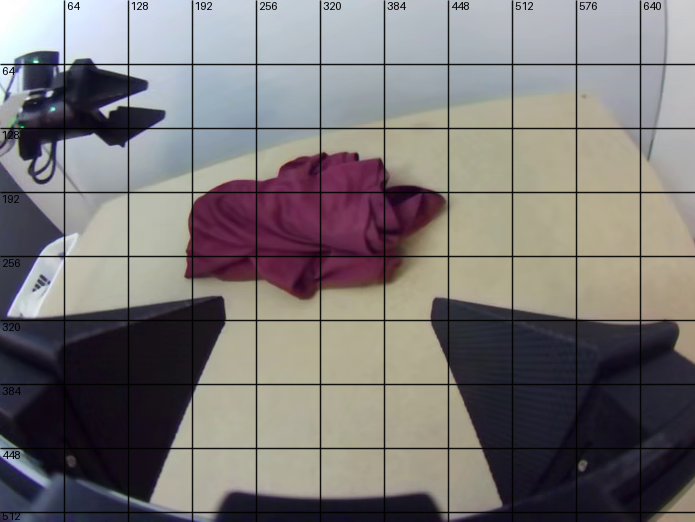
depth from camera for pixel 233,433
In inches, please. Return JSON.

{"result_in": 11.1}

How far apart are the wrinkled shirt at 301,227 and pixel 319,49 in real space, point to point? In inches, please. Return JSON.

{"result_in": 15.3}

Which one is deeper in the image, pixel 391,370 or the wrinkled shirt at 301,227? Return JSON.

{"result": "wrinkled shirt at 301,227"}

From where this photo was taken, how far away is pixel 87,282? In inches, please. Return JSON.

{"result_in": 21.7}

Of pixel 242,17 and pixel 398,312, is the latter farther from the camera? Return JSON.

{"result": false}

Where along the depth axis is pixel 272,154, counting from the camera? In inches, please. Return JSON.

{"result_in": 22.2}

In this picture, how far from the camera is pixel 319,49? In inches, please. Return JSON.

{"result_in": 20.7}

